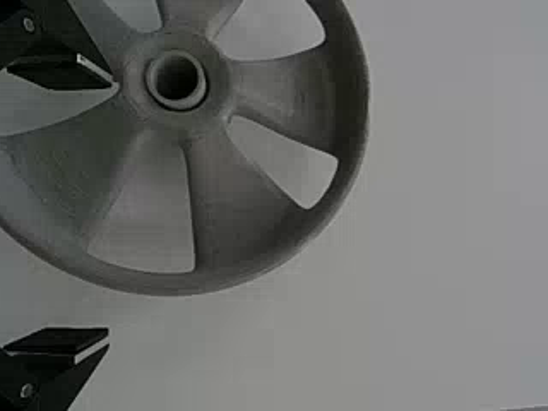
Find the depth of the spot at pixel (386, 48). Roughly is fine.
38 centimetres.

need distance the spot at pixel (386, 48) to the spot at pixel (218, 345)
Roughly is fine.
34 centimetres.

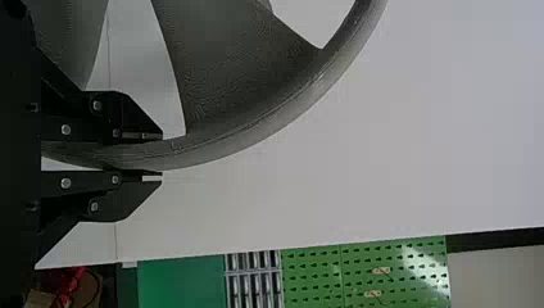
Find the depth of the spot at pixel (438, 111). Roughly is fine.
39 centimetres.

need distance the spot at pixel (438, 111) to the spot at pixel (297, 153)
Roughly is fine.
21 centimetres.

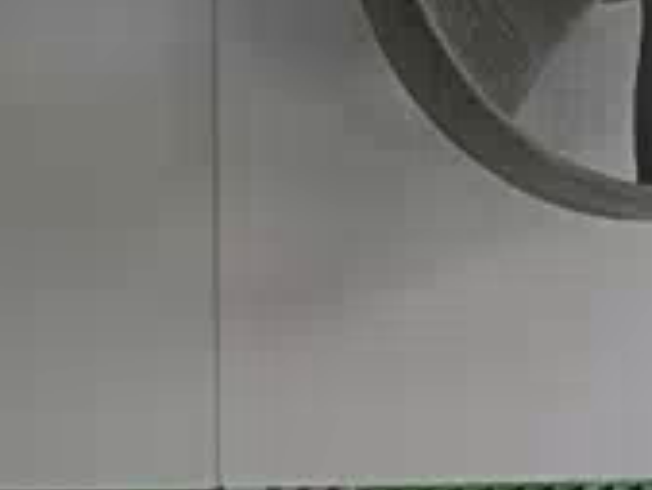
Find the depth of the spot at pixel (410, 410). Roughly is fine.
48 centimetres.

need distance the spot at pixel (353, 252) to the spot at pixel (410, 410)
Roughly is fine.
9 centimetres.

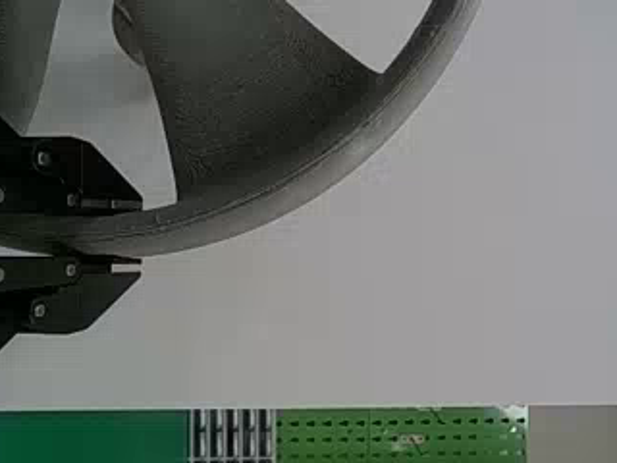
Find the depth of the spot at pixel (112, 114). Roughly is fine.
34 centimetres.

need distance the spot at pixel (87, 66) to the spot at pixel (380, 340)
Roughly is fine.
33 centimetres.

